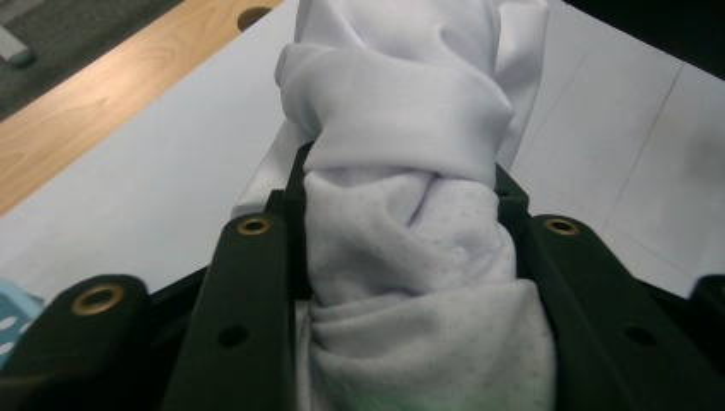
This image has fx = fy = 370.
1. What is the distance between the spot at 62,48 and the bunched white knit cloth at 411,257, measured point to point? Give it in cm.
155.3 centimeters
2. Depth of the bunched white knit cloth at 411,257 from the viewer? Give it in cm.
6.7 centimeters
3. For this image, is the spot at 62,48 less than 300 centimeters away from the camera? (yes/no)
yes
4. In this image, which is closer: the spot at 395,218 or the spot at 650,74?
the spot at 395,218
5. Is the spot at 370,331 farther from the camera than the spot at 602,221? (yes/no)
no
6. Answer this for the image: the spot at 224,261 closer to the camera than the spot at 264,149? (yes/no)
yes
